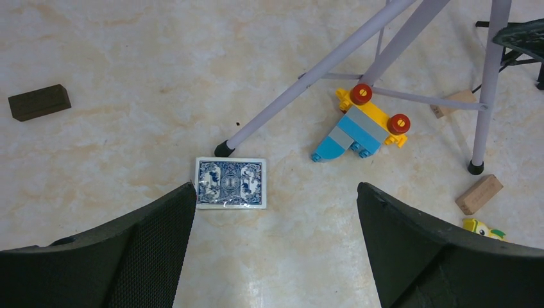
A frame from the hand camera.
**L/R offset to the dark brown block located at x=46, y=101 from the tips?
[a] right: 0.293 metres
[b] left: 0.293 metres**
b

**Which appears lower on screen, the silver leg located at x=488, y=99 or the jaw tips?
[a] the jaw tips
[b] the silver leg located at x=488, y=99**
a

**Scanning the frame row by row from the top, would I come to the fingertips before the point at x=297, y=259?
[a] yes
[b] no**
a

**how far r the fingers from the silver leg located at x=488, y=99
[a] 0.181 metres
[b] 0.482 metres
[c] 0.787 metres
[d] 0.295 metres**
d

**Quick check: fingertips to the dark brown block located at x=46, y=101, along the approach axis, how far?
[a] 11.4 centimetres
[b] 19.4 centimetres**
b

